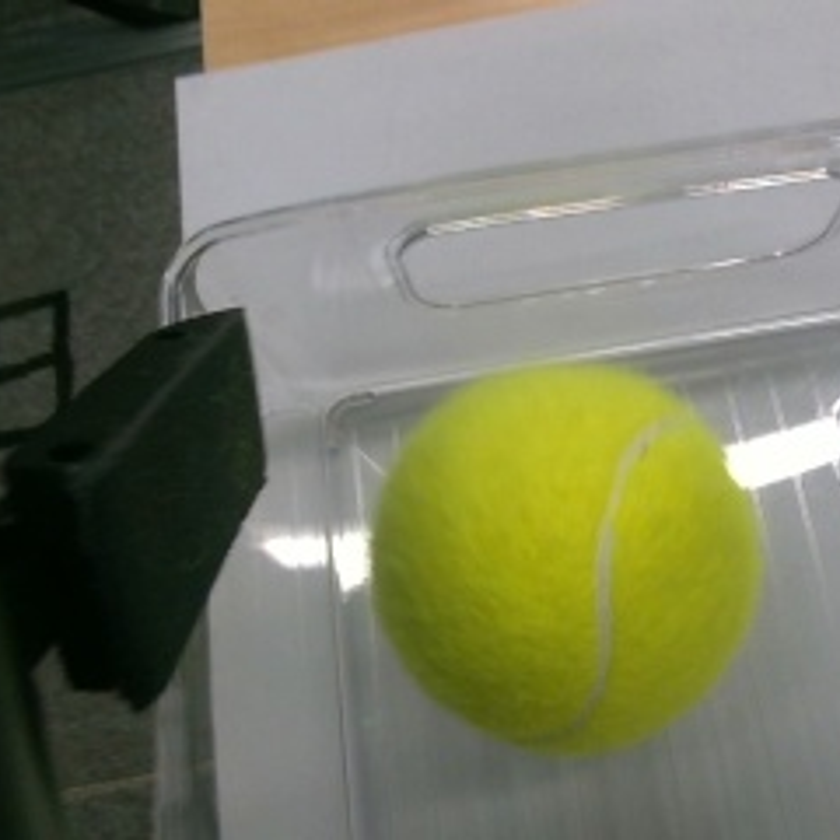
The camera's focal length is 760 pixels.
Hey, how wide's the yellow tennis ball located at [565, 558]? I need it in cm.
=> ~6.6 centimeters
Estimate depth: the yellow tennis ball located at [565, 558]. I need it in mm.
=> ~112 millimeters
